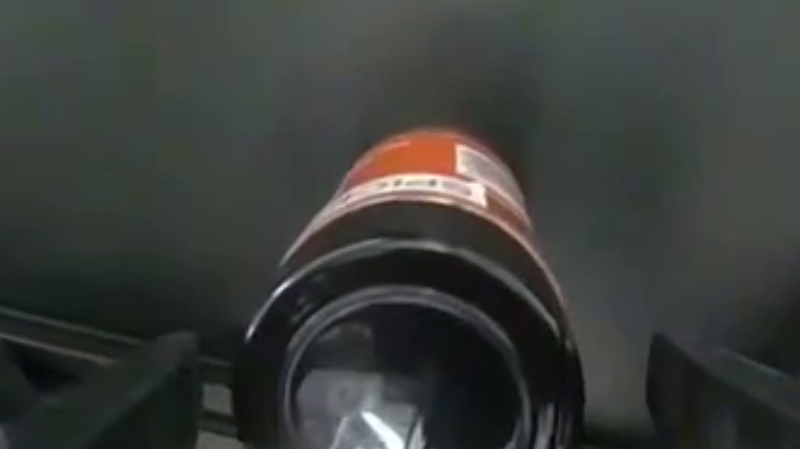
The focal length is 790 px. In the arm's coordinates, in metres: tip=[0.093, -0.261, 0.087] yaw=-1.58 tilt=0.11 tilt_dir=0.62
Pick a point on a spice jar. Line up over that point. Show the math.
Spice jar: at (419, 211)
Spot straight below the gripper: (429, 363)
Gap right in the image ≈ -0.002 m
Gap up in the image ≈ 0.022 m
Image right, in the arm's axes = (cos(yaw), sin(yaw)) = (cos(-1.58), sin(-1.58)) = (-0.009, -1.000)
Image up, in the arm's axes = (-sin(yaw), cos(yaw)) = (1.000, -0.009)
Move = gap right × image right + gap up × image up = -0.002 × (-0.009, -1.000) + 0.022 × (1.000, -0.009) = (0.022, 0.002) m
Target = tip + move = (0.093, -0.261) + (0.022, 0.002) = (0.115, -0.259) m
Distance to move = √(0.022² + 0.002²) = 0.022 m
Lined up already (within 0.02 m)? 0.022 ≥ 0.02, so no
